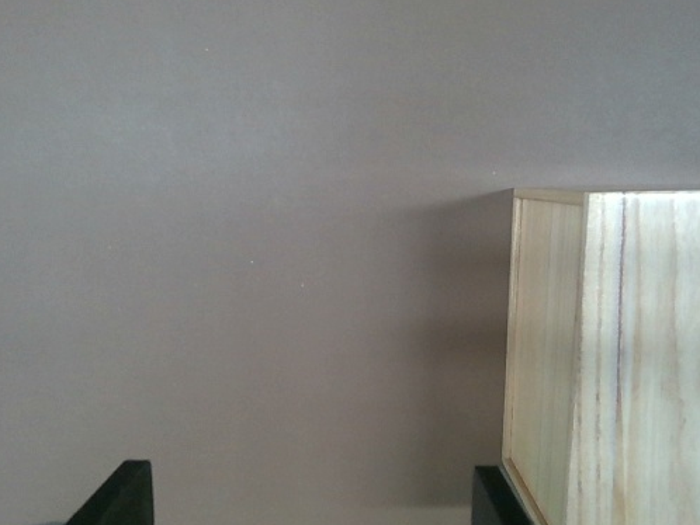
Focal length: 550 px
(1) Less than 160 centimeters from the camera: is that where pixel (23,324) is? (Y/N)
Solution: Y
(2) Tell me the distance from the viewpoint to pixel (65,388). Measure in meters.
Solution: 0.680 meters
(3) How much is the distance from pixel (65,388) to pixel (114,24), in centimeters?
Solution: 44.3 centimeters
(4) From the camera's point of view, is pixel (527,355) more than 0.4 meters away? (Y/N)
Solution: Y
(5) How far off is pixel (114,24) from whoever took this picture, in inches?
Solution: 24.5 inches
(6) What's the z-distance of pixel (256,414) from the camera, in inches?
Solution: 26.9 inches
